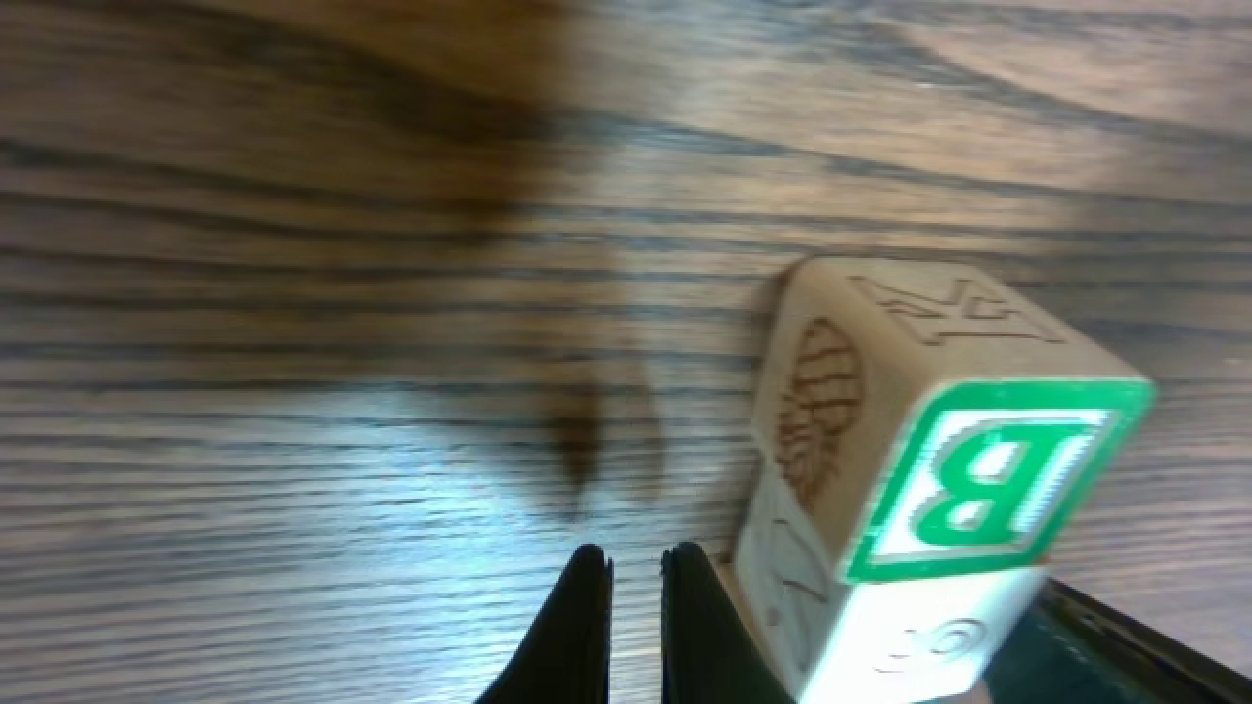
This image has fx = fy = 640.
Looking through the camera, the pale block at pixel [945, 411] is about 62 millimeters away.
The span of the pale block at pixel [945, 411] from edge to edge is 42 millimeters.
